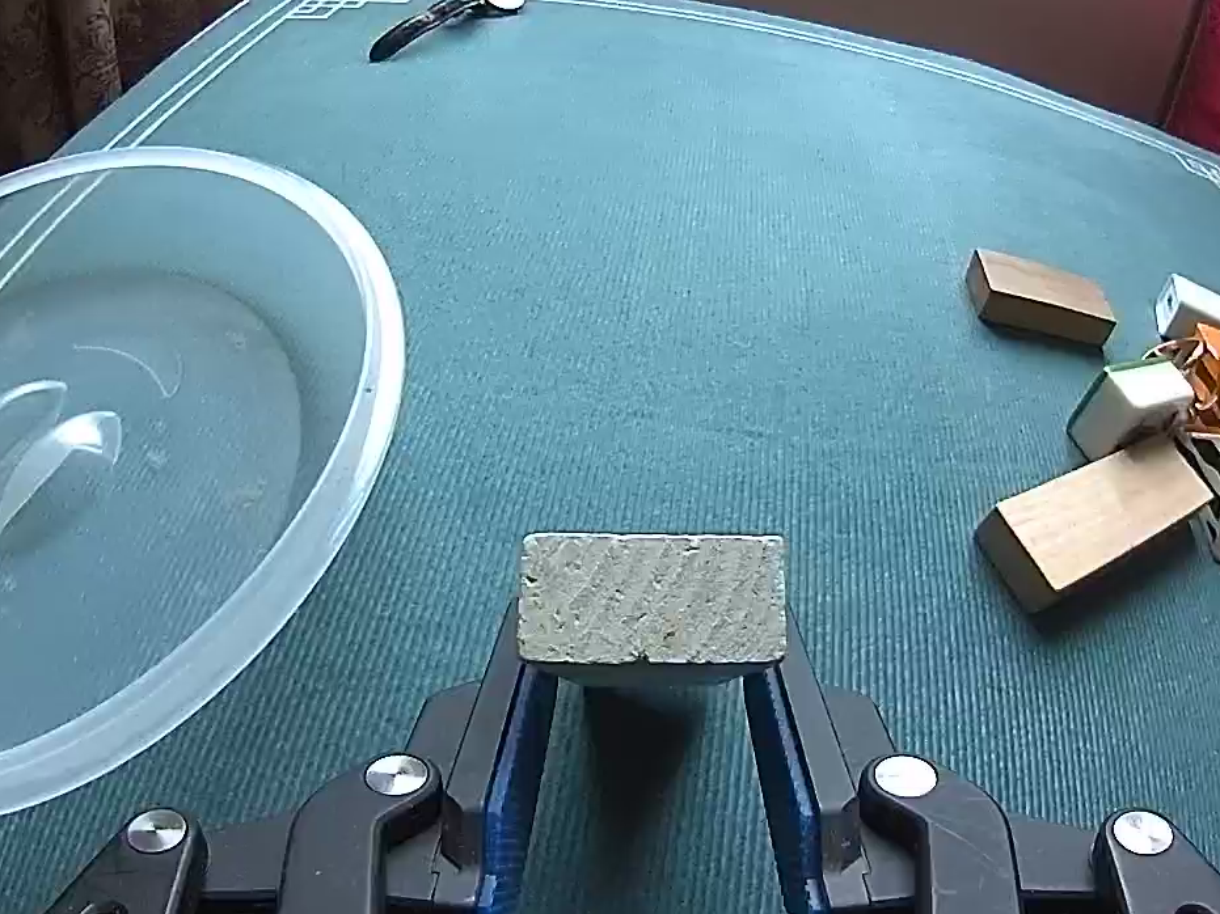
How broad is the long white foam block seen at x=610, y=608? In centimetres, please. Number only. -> 1.5
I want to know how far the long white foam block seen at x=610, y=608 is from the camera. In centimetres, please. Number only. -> 7.7
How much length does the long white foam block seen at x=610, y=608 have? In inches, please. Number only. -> 1.0
